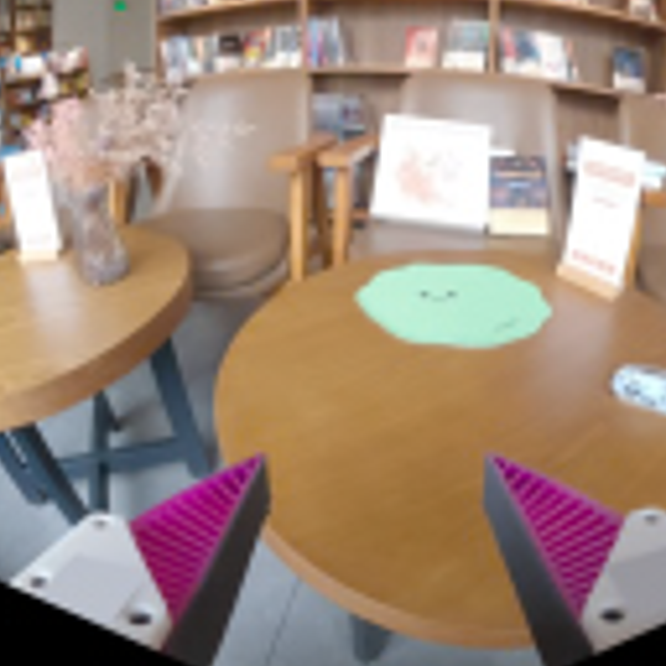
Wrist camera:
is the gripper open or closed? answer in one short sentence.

the gripper is open.

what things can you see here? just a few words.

tables, chairs, bookshelves, dried flowers, green mat, signs

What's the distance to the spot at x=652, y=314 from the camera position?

Roughly 21in.

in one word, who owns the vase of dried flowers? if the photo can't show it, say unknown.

unknown

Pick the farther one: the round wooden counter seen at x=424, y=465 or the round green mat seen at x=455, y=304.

The round green mat.

